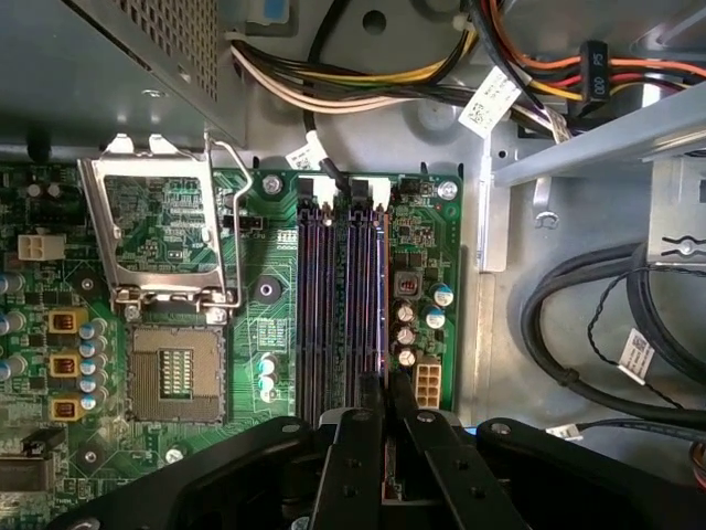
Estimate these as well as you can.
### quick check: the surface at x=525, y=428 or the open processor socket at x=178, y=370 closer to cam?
the surface at x=525, y=428

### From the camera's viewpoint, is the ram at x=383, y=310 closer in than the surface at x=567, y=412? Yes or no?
yes

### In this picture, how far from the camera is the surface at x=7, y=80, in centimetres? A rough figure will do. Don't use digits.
ten centimetres

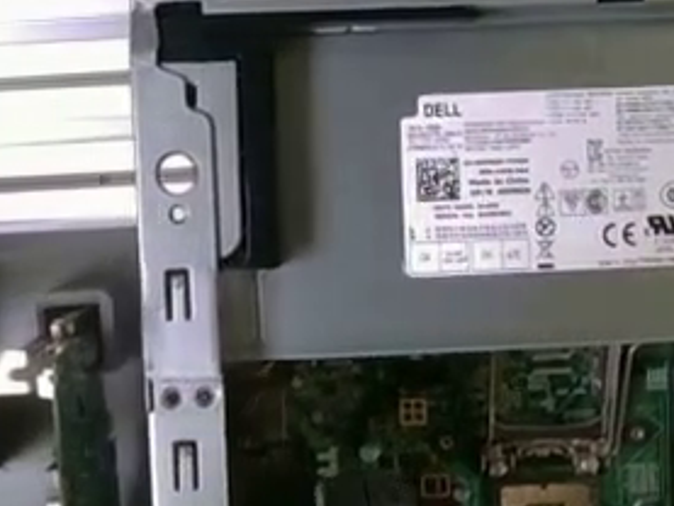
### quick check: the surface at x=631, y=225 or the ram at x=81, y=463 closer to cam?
the surface at x=631, y=225

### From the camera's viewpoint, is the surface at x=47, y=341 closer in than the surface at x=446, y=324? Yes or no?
no

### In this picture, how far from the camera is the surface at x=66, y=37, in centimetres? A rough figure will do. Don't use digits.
thirty-seven centimetres

